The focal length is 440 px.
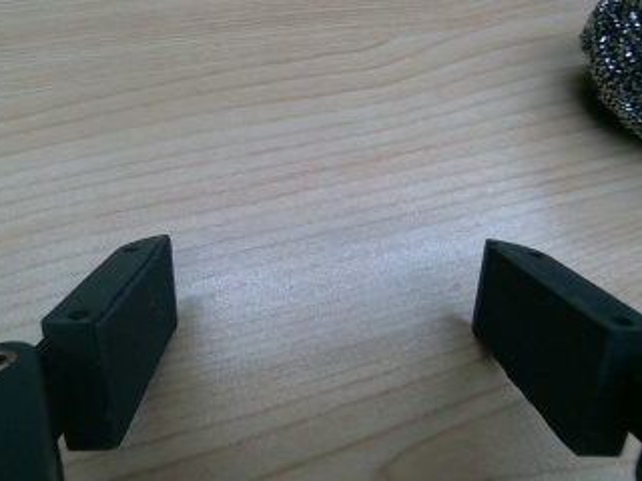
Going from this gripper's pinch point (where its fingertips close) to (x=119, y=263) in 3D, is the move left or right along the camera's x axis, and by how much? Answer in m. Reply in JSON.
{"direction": "left", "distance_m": 0.037}

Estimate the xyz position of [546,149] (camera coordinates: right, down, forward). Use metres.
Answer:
(0.070, -0.028, 0.141)

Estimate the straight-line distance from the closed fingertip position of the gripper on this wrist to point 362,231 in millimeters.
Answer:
16

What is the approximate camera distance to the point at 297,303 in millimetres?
109

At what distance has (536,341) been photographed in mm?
78

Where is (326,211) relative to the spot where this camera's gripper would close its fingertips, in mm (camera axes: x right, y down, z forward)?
(1, -16, 9)

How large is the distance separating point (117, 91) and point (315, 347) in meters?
0.106

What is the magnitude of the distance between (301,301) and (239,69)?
8.7cm

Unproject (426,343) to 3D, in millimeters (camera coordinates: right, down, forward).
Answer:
(25, 25, 107)

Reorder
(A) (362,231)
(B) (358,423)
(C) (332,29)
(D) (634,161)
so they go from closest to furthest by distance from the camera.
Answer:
1. (B) (358,423)
2. (A) (362,231)
3. (D) (634,161)
4. (C) (332,29)

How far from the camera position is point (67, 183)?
0.120 metres

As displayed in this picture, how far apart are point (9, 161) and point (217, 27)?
0.086m

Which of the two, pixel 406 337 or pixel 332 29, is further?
pixel 332 29

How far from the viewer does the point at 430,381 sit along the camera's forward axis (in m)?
0.102

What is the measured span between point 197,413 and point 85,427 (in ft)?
0.111

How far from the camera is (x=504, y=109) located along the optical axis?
0.148 m

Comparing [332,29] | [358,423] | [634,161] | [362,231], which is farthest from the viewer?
[332,29]

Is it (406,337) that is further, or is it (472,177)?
(472,177)

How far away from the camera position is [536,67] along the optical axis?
0.524 feet

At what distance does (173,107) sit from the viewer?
0.138m

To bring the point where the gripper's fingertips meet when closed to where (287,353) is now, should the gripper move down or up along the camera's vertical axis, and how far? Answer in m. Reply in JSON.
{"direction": "down", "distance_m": 0.019}

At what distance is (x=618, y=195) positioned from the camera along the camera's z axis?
0.440 feet

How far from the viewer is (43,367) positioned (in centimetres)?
6.0

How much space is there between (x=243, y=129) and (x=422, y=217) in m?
0.061

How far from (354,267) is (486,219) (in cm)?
4.1

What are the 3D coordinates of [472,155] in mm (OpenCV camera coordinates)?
(46, -26, 137)
